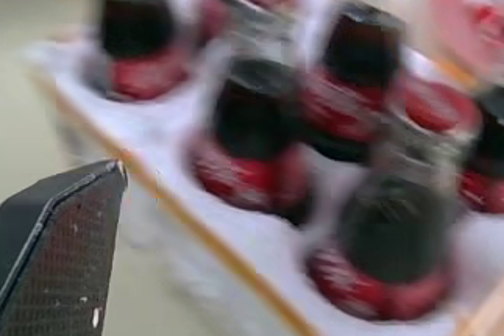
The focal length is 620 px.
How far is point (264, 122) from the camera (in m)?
0.26
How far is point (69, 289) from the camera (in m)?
0.08
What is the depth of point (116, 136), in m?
0.30
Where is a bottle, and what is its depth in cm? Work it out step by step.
Pixel: (347, 86)
Edges: (331, 29), (400, 52)
Span in the image = √((400 − 331)² + (52 − 29)²) = 73 px
Physical span ≈ 3.6 cm
Distance = focal length × physical span / span in the image = 620 × 3.6 / 73 = 30.6 cm
